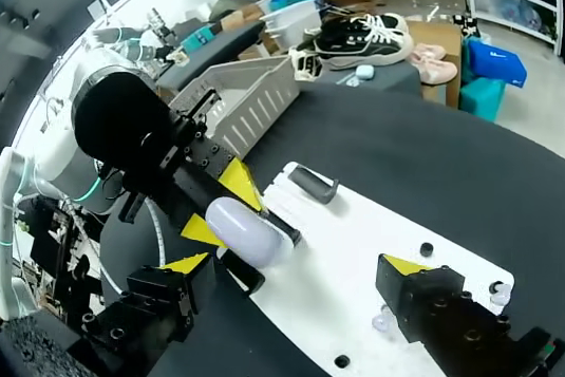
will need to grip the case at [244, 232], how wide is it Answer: 2.3cm
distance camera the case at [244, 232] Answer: 10.8cm
